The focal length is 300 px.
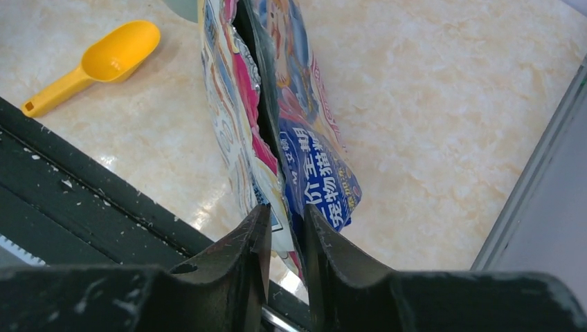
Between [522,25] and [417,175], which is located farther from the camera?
[522,25]

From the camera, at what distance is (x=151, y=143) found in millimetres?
461

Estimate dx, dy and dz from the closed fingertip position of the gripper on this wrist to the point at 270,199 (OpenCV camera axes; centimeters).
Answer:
(-0.9, -0.3, 2.0)

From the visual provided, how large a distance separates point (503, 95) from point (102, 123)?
66.7cm

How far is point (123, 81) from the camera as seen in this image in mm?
467

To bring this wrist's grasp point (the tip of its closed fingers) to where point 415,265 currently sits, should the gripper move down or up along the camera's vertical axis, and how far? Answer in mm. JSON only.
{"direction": "down", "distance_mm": 135}

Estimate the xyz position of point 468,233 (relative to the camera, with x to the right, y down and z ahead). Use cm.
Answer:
(28.5, 10.7, 48.5)

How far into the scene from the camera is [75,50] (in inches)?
18.36

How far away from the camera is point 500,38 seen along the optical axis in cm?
52.9

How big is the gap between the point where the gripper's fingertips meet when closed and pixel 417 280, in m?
0.12

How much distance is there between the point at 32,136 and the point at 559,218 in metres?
0.84

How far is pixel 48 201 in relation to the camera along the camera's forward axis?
436mm

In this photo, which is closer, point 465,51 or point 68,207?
point 68,207

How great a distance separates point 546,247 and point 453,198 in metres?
0.16

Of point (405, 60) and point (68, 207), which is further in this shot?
point (405, 60)

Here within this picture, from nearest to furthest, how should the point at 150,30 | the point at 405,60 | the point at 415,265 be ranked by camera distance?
the point at 150,30 < the point at 415,265 < the point at 405,60

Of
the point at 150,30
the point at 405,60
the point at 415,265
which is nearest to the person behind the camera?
the point at 150,30

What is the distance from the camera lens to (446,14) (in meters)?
0.53

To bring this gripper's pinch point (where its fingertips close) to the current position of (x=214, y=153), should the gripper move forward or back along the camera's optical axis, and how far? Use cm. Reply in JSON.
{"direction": "forward", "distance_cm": 31.7}

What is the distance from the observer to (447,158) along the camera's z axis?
0.50 metres

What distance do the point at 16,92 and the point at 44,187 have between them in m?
0.16

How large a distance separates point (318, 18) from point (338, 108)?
0.524ft

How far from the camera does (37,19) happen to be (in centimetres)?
46.7

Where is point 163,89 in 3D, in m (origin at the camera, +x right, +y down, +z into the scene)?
(-0.206, -0.124, 0.471)

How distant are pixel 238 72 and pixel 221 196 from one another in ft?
1.05

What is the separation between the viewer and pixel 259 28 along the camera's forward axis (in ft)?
0.54

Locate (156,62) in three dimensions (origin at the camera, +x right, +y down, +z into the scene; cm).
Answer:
(-21.9, -16.9, 47.4)
